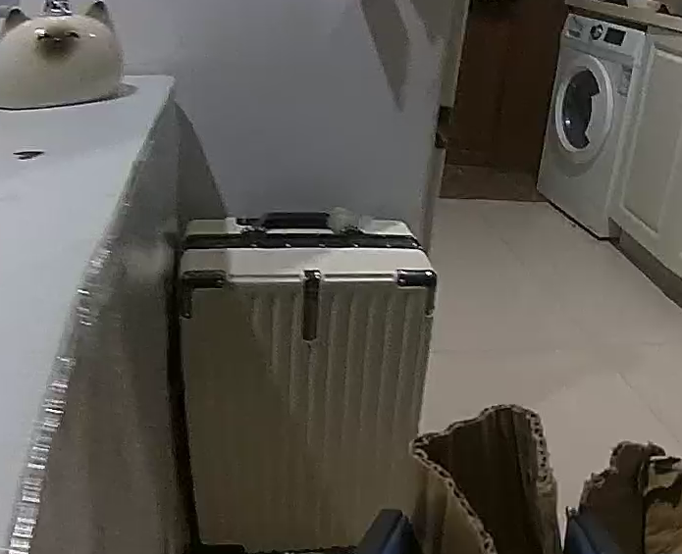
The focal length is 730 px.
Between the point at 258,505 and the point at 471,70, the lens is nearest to the point at 258,505.
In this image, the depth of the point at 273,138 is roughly 1088 mm.
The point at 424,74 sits 1079 mm from the camera.
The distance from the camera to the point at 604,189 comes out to 2634 mm.
